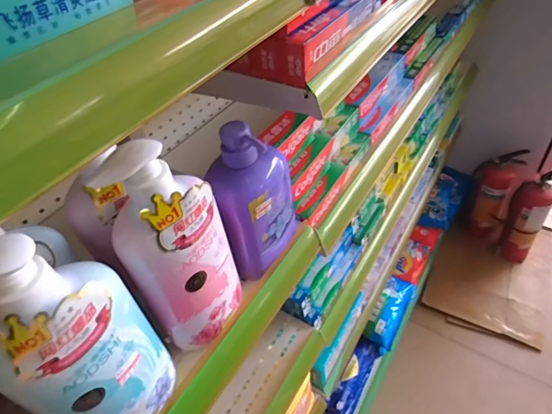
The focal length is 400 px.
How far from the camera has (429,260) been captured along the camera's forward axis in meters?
1.651

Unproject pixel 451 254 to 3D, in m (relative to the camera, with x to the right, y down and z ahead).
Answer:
(0.762, 0.203, 1.698)

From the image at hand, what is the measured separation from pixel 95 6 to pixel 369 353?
134.0 cm

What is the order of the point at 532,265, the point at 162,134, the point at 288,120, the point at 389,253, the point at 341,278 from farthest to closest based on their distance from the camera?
the point at 532,265 → the point at 389,253 → the point at 341,278 → the point at 162,134 → the point at 288,120

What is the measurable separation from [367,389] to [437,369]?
0.373 m

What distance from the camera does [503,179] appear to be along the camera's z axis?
62.18 inches

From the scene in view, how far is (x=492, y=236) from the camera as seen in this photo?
5.554 feet

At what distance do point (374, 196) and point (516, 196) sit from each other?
992 mm

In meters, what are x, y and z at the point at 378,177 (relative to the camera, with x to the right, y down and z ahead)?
(0.240, -0.069, 0.907)

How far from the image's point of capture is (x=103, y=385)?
309 mm

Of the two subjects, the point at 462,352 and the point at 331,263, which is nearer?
the point at 331,263

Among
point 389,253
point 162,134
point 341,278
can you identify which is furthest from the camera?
point 389,253

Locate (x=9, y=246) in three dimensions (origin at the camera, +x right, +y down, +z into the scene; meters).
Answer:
(-0.151, 0.021, 0.243)

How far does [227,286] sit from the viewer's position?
408mm

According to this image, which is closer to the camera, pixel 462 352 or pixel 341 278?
pixel 341 278

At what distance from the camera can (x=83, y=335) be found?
10.78 inches

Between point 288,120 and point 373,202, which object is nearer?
point 288,120

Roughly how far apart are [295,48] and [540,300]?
5.625ft

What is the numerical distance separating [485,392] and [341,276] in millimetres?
1022

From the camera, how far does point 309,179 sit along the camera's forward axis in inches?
21.52

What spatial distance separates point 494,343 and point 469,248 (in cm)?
39.5

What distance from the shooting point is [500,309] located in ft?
5.181

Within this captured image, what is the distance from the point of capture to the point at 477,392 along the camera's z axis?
56.86 inches
